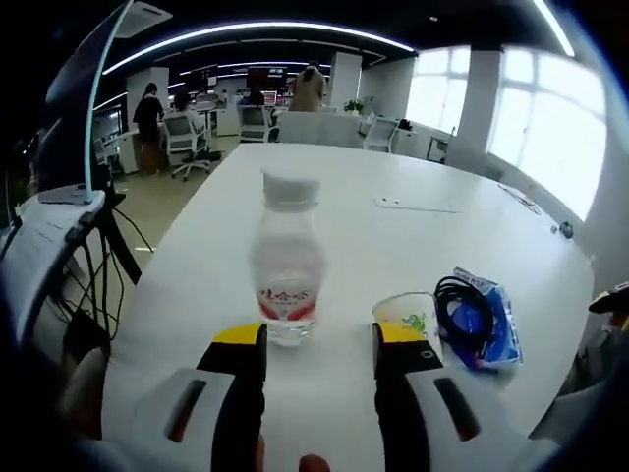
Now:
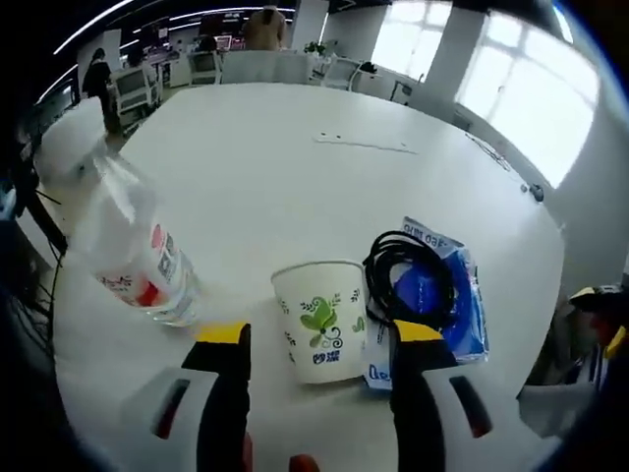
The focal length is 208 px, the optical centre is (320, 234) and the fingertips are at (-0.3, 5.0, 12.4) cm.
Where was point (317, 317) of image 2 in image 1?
[413, 327]
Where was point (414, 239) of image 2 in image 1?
[463, 282]
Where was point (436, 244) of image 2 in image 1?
[479, 285]
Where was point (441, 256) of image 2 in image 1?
[483, 293]
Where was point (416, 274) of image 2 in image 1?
[465, 308]
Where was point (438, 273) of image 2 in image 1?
[481, 306]
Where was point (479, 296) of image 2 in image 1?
[512, 322]
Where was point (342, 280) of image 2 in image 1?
[425, 304]
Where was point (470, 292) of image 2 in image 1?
[505, 319]
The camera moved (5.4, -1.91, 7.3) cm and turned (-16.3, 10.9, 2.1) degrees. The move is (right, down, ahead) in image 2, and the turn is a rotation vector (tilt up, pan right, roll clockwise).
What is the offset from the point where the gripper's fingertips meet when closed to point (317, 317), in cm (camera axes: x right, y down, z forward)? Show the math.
Same point in image 1: (413, 327)
Lens distortion: too large to triangulate
Estimated depth ≈ 11.9 cm
Right of the camera ≈ -0.2 cm
Down from the camera ≈ 5.0 cm
Offset = (right, down, depth) - fingertips = (-0.2, 5.0, 11.9) - (-0.3, 5.0, 12.4) = (0.1, 0.0, -0.5) cm
Between the fingers? yes
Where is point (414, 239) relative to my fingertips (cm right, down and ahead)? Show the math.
Same point in image 1: (463, 282)
Lens distortion: too large to triangulate
Estimated depth ≈ 21.6 cm
Right of the camera ≈ 10.5 cm
Down from the camera ≈ 0.6 cm
Offset = (right, down, depth) - fingertips = (10.5, 0.6, 21.6) - (-0.3, 5.0, 12.4) = (10.8, -4.4, 9.2) cm
Between the fingers? no
